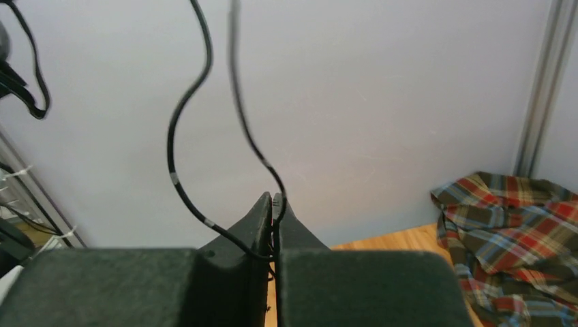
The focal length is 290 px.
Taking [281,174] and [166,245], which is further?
[166,245]

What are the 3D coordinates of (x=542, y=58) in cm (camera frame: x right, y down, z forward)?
(48.4, -19.6, 54.8)

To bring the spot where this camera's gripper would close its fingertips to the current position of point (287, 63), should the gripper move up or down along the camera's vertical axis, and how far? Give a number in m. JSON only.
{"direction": "up", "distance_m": 0.193}

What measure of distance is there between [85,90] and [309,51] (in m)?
0.391

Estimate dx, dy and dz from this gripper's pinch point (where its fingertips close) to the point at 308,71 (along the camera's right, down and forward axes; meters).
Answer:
(0.046, -0.182, 0.379)

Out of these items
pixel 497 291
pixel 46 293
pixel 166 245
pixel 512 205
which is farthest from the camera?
pixel 166 245

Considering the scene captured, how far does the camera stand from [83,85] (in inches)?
19.42

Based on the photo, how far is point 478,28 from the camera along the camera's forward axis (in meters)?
0.518

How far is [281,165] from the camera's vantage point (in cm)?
61.5

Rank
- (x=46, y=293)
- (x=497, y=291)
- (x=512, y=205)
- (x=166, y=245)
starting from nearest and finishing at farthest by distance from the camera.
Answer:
(x=46, y=293) < (x=497, y=291) < (x=512, y=205) < (x=166, y=245)

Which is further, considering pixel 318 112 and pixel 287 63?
pixel 318 112

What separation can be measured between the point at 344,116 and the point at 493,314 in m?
0.413

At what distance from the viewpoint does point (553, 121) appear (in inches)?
22.89

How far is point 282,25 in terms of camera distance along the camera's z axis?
48.6 cm

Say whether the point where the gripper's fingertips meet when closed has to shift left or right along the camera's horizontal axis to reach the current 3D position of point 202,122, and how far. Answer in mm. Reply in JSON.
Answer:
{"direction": "left", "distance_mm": 153}

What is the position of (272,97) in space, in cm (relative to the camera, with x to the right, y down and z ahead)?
(-2.5, -11.9, 54.4)

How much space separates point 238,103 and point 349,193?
31.9 centimetres

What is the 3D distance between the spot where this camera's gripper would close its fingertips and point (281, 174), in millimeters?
478

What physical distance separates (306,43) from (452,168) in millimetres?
436

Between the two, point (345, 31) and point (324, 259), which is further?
point (345, 31)

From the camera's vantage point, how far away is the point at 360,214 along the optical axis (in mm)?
698

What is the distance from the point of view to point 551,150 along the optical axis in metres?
0.601

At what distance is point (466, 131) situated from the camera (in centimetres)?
61.8

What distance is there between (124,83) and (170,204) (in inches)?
10.48

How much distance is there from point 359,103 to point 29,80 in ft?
1.873

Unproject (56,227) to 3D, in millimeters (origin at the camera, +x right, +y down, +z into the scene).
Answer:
(-484, 139, 611)

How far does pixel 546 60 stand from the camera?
0.546m
